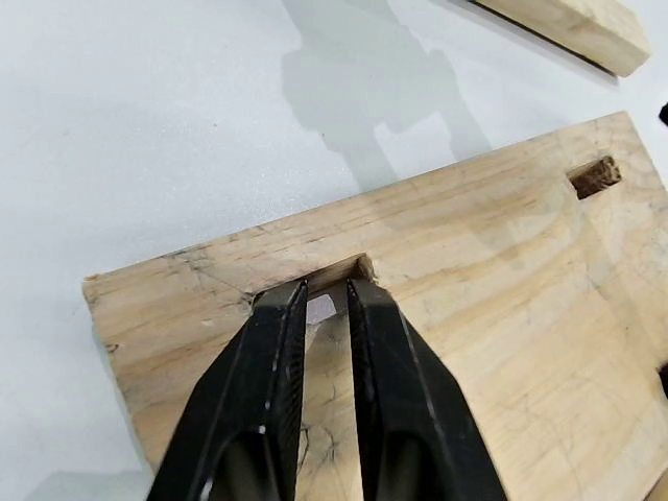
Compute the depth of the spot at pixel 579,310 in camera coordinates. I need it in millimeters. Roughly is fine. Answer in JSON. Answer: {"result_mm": 130}
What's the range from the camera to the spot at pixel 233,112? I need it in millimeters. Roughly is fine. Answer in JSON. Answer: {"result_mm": 125}
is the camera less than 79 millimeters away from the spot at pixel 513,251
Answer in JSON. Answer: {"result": false}
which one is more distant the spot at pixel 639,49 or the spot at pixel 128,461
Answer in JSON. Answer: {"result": "spot at pixel 639,49"}
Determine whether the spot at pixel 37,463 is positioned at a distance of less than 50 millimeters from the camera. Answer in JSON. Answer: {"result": false}
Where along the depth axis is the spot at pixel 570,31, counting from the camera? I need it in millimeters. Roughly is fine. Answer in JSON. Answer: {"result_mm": 188}
